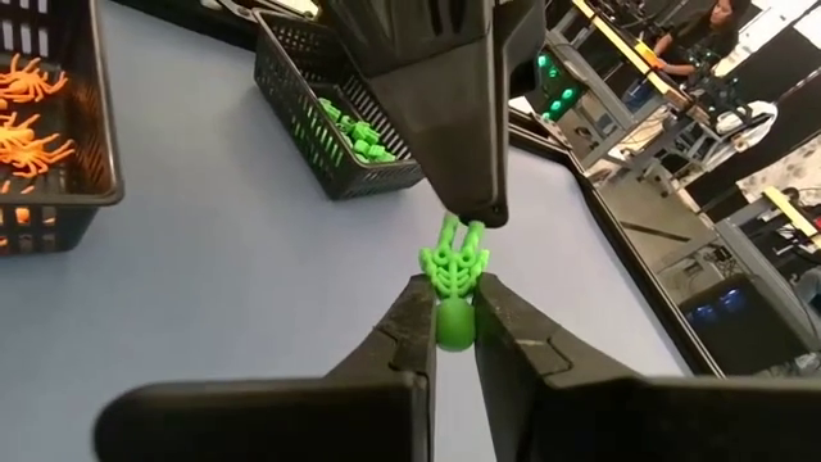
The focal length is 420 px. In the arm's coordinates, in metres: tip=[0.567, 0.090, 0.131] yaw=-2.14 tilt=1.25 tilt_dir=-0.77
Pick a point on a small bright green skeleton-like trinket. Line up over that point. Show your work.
Small bright green skeleton-like trinket: at (456, 262)
Where the gripper would land: (285, 456)
Error right in the image ~ -0.002 m
Error up in the image ~ 0.006 m
Image right, in the arm's axes = (cos(yaw), sin(yaw)) = (cos(-2.14), sin(-2.14)) = (-0.539, -0.842)
Image up, in the arm's axes = (-sin(yaw), cos(yaw)) = (0.842, -0.539)
Move = error right * image right + error up * image up = -0.002 * (-0.539, -0.842) + 0.006 * (0.842, -0.539) = (0.006, -0.002) m
Goal = tip + move = (0.567, 0.090) + (0.006, -0.002) = (0.573, 0.088) m
Length of the move = sqrt(0.006**2 + (-0.002)**2) = 0.006 m
Lined up already (within 0.02 m)? 0.006 < 0.02, so yes
